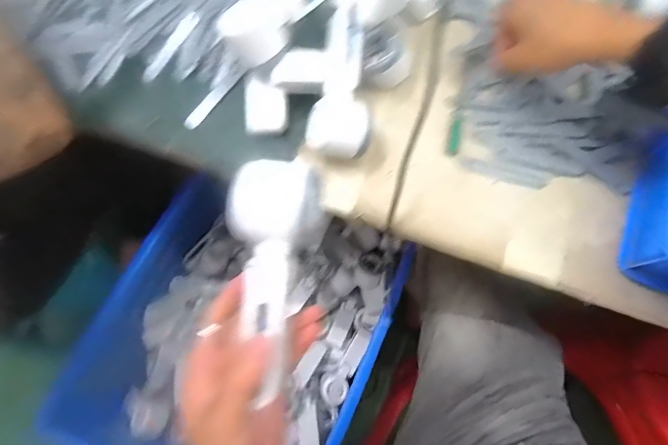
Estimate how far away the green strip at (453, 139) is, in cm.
45.9
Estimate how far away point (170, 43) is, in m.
0.484
